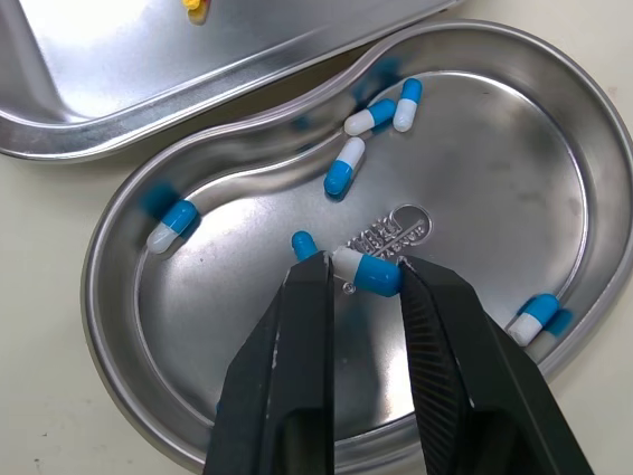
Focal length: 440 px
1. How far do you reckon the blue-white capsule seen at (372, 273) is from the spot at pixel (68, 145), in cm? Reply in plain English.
The blue-white capsule seen at (372, 273) and the spot at pixel (68, 145) are 10.2 cm apart.
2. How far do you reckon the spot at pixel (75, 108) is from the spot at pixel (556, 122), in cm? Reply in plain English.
The spot at pixel (75, 108) and the spot at pixel (556, 122) are 18.1 cm apart.
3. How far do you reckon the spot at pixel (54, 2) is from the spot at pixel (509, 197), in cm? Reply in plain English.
The spot at pixel (54, 2) and the spot at pixel (509, 197) are 19.9 cm apart.
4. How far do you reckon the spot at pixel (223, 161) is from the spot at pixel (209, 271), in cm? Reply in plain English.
The spot at pixel (223, 161) and the spot at pixel (209, 271) are 3.7 cm apart.
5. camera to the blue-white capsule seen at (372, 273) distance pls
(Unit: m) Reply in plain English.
The blue-white capsule seen at (372, 273) is at a depth of 0.106 m.
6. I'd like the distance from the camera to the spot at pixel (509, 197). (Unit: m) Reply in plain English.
The camera sees the spot at pixel (509, 197) at a depth of 0.152 m.
